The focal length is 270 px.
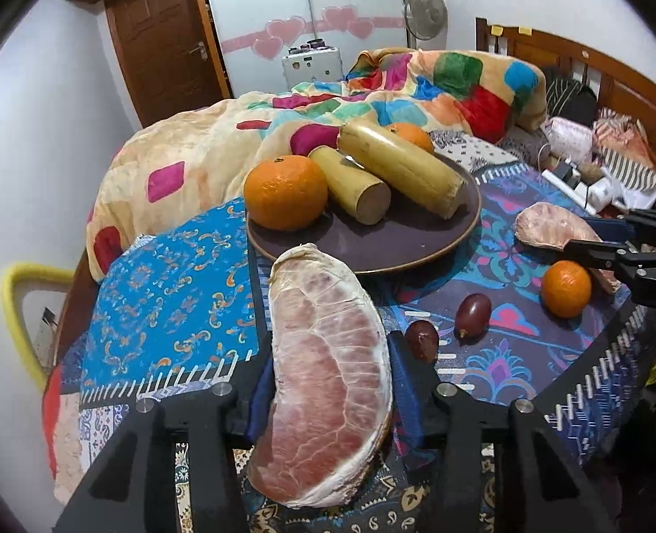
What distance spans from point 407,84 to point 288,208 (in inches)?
30.23

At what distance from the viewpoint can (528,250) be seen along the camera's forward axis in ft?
0.548

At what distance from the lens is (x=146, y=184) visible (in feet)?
1.497

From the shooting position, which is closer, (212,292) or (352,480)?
(352,480)

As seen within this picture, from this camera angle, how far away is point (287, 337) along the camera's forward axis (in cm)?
10.0

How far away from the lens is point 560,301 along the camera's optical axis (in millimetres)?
114

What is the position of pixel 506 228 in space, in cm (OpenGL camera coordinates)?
(14.7, 3.1, -18.6)

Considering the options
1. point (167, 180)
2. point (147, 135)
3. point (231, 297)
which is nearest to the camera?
point (231, 297)

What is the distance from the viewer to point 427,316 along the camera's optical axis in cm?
14.8

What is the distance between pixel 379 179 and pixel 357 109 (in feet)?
1.375

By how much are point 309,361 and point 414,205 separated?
164 millimetres

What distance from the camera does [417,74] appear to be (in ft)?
2.050

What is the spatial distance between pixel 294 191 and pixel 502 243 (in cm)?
16.1

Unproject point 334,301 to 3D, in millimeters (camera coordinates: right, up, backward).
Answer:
(3, -14, -109)

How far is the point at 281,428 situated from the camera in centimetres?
8.0

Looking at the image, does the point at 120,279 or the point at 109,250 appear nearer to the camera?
the point at 120,279

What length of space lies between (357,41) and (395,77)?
4.329ft

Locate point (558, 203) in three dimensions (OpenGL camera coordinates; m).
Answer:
(0.232, 0.065, -0.192)

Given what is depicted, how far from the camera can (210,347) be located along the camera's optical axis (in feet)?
0.529

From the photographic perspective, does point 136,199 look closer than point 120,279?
No

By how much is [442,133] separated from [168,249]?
1.170ft

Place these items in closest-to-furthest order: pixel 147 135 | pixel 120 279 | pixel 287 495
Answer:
1. pixel 287 495
2. pixel 120 279
3. pixel 147 135

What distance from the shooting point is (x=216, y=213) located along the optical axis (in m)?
0.275
